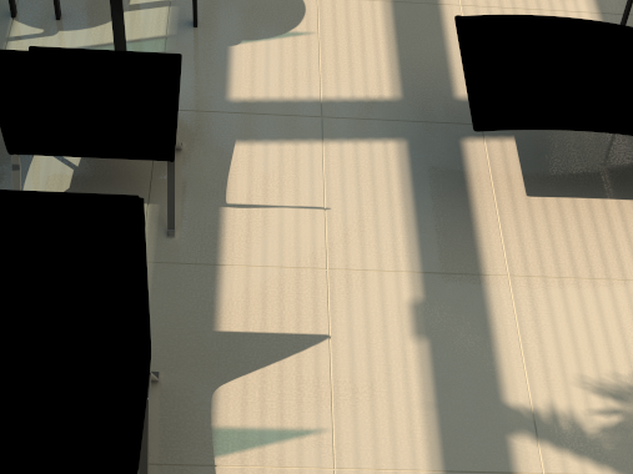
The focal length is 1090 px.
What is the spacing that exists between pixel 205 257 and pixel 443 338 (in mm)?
1129

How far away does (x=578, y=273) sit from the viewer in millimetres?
5069

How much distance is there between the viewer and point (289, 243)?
509 cm

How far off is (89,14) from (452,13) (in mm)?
2026

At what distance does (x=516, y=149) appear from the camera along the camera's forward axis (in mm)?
5756

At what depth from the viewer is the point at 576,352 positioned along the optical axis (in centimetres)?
468

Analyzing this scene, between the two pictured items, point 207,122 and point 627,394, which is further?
point 207,122

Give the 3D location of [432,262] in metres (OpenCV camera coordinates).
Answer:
(0.53, 0.12, 5.06)

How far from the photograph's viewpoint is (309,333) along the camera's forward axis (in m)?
4.66

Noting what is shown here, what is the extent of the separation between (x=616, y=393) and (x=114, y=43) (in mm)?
3185

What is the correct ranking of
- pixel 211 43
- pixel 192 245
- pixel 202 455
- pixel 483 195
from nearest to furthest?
pixel 202 455, pixel 192 245, pixel 483 195, pixel 211 43

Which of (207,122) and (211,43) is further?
(211,43)

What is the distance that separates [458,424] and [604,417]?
0.61m

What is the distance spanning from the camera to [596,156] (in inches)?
227

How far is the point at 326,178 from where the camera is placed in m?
5.47

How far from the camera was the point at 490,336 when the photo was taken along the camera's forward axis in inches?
186

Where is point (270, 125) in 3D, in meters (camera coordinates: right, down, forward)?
(-0.23, -0.54, 5.77)

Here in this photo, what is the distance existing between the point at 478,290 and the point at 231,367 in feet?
3.94

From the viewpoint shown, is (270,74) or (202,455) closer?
(202,455)

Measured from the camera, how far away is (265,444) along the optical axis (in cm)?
418

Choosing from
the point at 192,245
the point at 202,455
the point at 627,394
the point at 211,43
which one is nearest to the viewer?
the point at 202,455

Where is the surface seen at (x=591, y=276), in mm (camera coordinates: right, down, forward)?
(1250, 176, 5060)

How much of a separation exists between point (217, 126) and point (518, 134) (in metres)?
1.53
